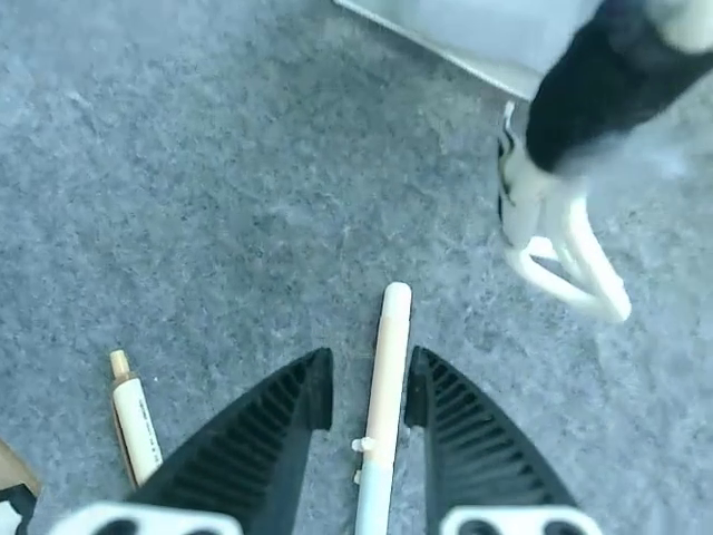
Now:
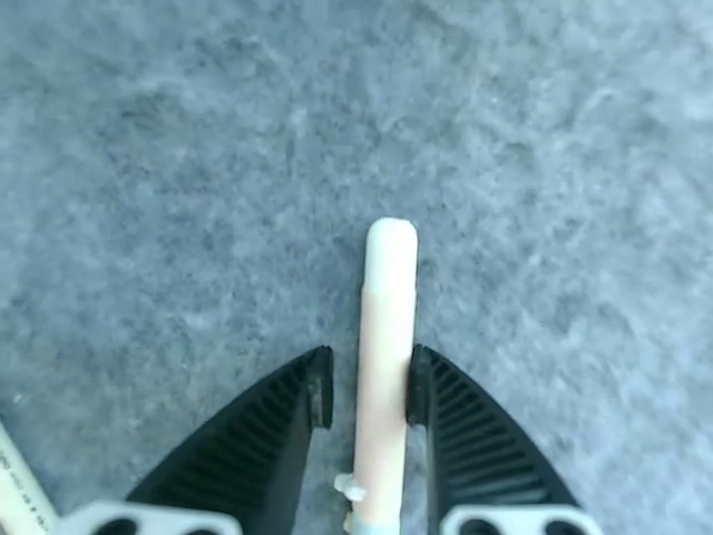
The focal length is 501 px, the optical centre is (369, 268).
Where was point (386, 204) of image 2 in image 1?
[388, 277]
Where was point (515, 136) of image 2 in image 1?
[457, 246]
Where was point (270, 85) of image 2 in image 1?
[332, 214]
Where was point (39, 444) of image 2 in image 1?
[159, 413]
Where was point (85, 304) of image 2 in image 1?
[210, 322]
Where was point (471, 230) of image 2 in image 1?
[434, 293]
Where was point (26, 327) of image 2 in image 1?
[171, 334]
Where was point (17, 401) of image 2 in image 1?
[154, 380]
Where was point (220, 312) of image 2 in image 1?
[290, 331]
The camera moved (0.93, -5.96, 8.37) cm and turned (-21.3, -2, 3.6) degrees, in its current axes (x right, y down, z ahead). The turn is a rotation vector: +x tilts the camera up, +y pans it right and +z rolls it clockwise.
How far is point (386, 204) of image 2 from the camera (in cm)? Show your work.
Match in image 1: (388, 277)
Lens distortion: small
Without the rotation = (388, 277) rotated by (21.3, 2, -3.6) degrees = (402, 81)
Disparity in y = 81 - 204 = -123 px
Pixels from centre = 81 - 268 = -187 px
Depth = (focal length * move down - pixels from centre * move ahead) / disparity = (501 * (-5.96) - (-187) * 8.37) / (-123) = (-2985.96 - (-1565.19)) / (-123) = -1420.77 / (-123) = 11.6 cm
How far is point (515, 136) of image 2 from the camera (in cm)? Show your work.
Match in image 1: (457, 246)
Lens distortion: small
Without the rotation = (457, 246) rotated by (21.3, 2, -3.6) degrees = (477, 39)
Disparity in y = 39 - 136 = -97 px
Pixels from centre = 39 - 268 = -229 px
Depth = (focal length * move down - pixels from centre * move ahead) / disparity = (501 * (-5.96) - (-229) * 8.37) / (-97) = (-2985.96 - (-1916.73)) / (-97) = -1069.23 / (-97) = 11.0 cm
